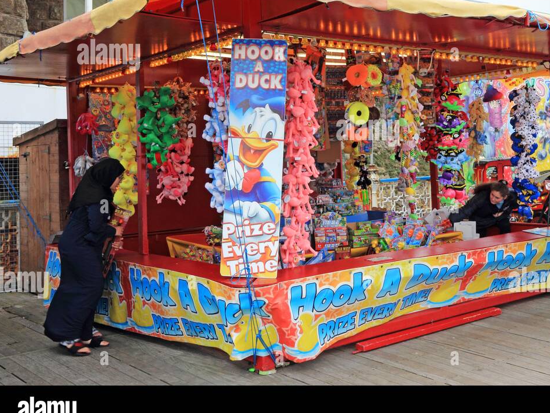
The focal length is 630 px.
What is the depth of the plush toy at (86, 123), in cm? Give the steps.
Endpoints: (87, 111), (87, 135)
Real size: about 25.9 cm
Size in the image = 135 - 111 = 24 px
Distance from the camera = focal length * real size / size in the image = 630 * 25.9 / 24 = 679.9 cm
